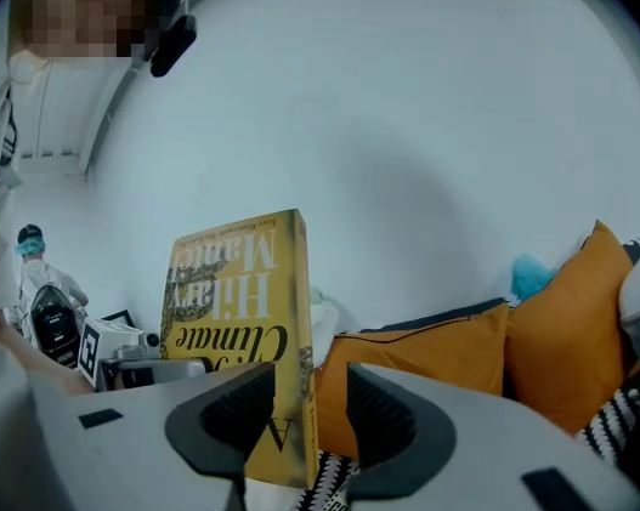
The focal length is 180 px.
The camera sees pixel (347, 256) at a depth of 53 centimetres.
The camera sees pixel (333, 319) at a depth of 43 centimetres.
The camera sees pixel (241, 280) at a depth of 16 centimetres.
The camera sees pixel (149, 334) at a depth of 17 centimetres.
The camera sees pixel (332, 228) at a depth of 53 centimetres.
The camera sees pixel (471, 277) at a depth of 43 centimetres.
